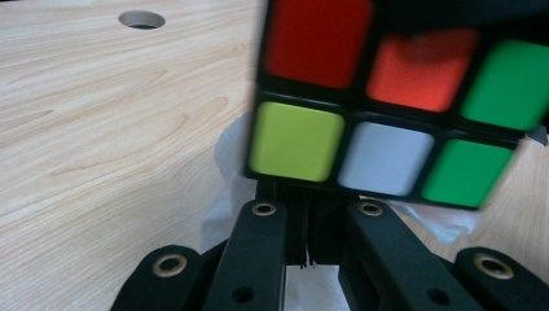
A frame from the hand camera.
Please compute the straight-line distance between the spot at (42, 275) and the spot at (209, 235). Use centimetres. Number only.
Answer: 8.0
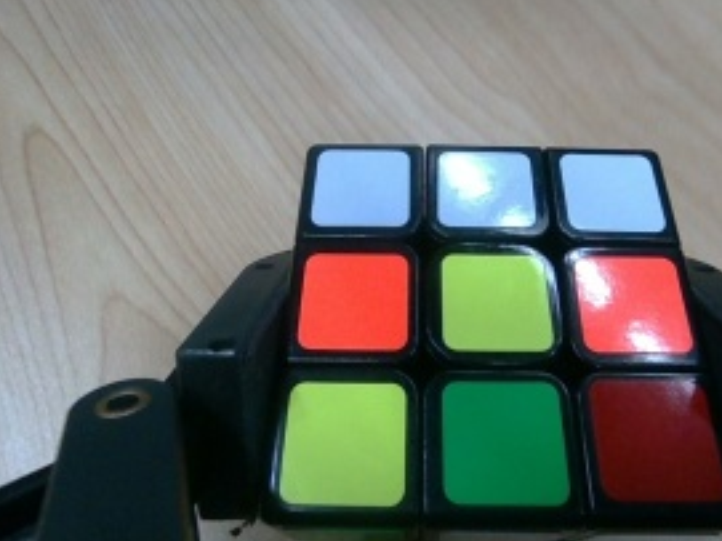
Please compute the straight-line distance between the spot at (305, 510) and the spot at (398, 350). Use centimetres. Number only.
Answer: 2.0
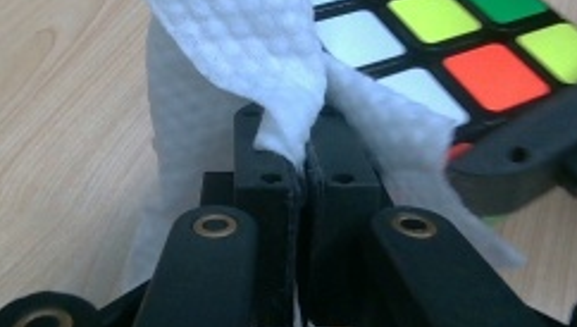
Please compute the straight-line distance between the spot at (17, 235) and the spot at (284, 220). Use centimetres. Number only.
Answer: 15.4
